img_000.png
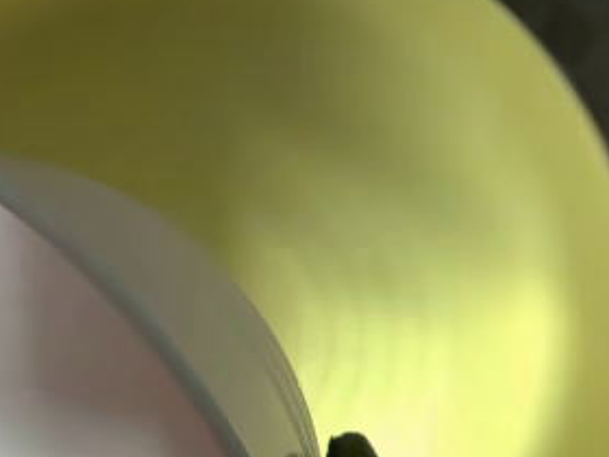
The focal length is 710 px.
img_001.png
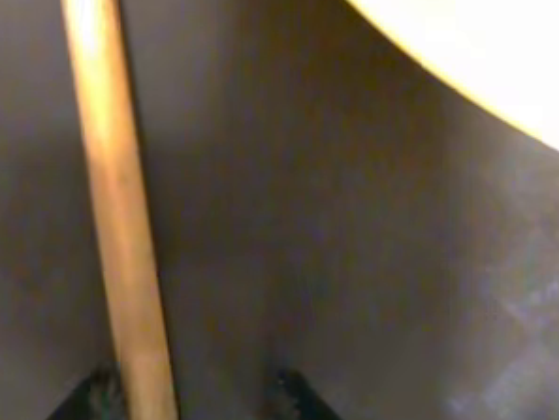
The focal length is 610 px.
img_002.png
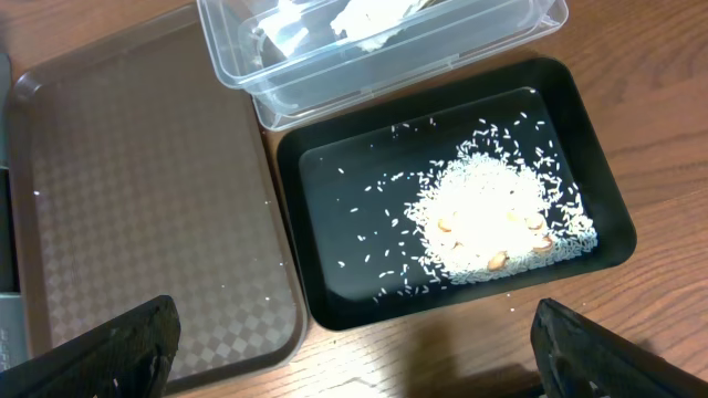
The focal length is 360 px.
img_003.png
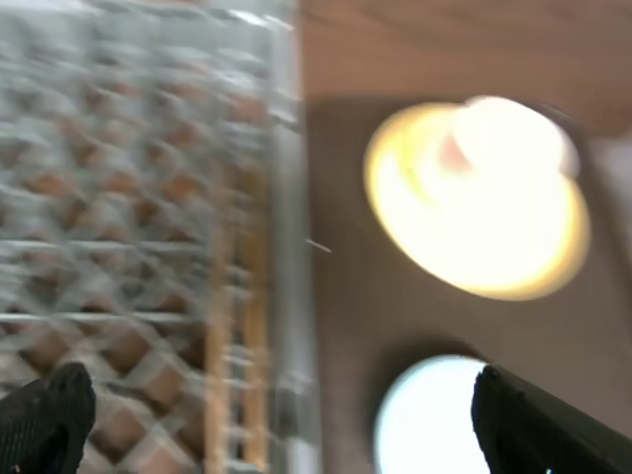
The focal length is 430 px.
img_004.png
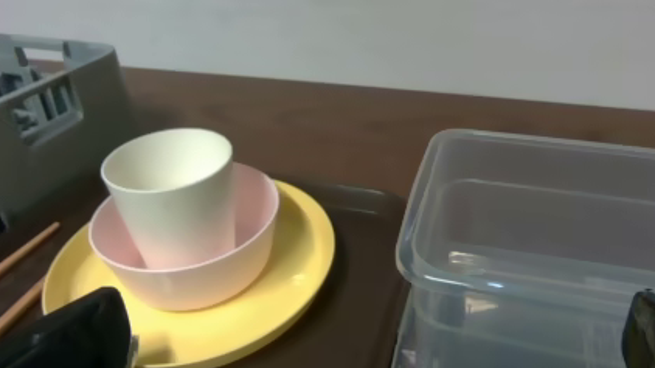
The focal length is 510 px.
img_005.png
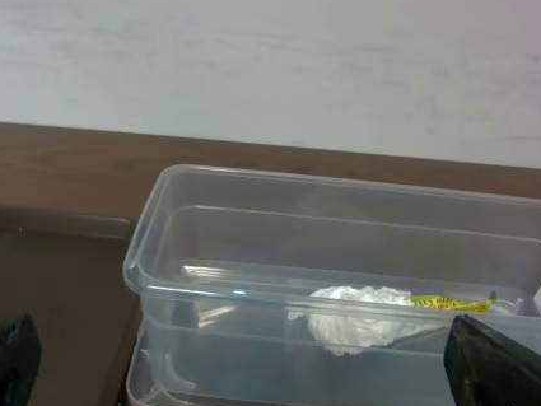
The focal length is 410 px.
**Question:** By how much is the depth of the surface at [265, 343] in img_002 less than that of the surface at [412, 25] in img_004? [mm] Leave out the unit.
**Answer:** 228

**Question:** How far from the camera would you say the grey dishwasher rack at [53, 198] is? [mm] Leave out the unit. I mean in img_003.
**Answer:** 324

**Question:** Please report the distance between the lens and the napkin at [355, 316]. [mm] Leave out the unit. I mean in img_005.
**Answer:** 206

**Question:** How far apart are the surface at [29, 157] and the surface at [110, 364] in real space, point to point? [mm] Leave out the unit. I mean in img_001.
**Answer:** 35

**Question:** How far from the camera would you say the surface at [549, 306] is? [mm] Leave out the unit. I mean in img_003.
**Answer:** 379

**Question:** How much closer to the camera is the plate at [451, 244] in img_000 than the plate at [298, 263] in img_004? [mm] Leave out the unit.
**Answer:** 197

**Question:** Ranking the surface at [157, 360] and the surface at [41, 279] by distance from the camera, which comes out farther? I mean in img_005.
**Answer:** surface at [41, 279]

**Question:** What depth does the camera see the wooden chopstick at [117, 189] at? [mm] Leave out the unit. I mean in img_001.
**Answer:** 88

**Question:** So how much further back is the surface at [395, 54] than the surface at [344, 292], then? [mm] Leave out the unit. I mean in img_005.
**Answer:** 255

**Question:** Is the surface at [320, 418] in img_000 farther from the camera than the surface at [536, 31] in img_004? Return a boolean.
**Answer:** false

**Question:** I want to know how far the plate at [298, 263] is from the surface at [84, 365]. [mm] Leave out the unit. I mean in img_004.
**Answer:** 265

